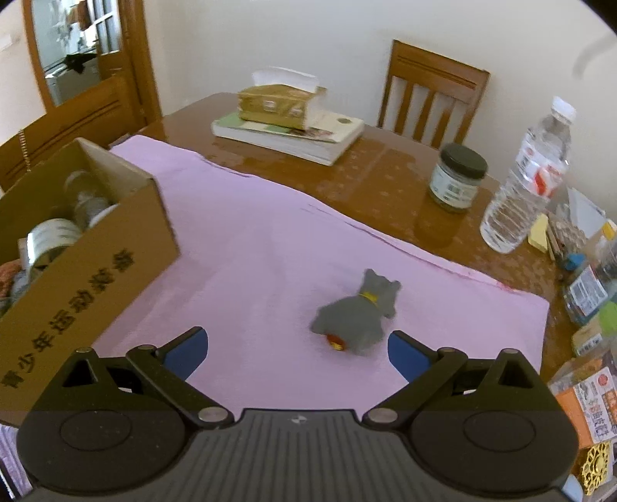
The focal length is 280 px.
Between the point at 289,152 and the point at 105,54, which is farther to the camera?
the point at 105,54

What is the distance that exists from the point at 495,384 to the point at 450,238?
31.7 cm

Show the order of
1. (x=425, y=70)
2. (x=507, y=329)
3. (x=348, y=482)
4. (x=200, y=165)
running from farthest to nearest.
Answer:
(x=425, y=70) > (x=200, y=165) > (x=507, y=329) > (x=348, y=482)

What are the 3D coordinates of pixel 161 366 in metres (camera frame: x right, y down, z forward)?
(-0.040, 0.030, 0.074)

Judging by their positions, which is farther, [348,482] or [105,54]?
[105,54]

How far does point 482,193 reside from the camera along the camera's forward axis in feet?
1.33

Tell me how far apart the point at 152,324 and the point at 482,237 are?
0.42 metres

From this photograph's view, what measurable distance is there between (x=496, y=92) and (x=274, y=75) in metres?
0.89

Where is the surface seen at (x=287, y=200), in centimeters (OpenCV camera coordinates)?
(-1.4, -8.1, 35.7)

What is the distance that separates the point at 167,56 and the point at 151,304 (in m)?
2.03

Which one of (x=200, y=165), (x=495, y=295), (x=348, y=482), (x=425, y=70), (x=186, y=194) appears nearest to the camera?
(x=348, y=482)

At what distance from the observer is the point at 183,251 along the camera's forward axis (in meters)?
0.31

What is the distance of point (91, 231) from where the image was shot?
0.606ft

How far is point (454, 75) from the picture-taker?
2.513 feet

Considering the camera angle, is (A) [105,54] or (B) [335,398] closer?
(B) [335,398]

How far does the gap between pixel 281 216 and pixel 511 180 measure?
0.962 feet

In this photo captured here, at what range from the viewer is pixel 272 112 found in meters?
0.43

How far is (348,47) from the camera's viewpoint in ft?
3.10

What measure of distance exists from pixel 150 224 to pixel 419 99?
3.619 ft

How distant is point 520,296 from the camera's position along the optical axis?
273 millimetres

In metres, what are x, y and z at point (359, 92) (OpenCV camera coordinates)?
(0.266, -0.752, 1.076)

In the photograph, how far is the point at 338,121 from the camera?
0.48m

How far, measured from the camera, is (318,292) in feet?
0.92
